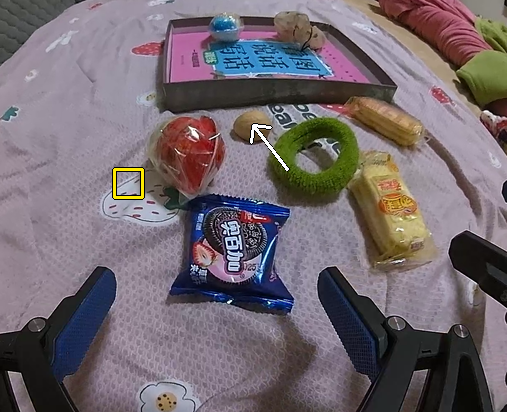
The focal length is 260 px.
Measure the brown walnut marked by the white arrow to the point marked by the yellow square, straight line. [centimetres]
Approximately 12.0 cm.
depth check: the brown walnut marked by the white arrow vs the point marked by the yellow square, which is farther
The brown walnut marked by the white arrow.
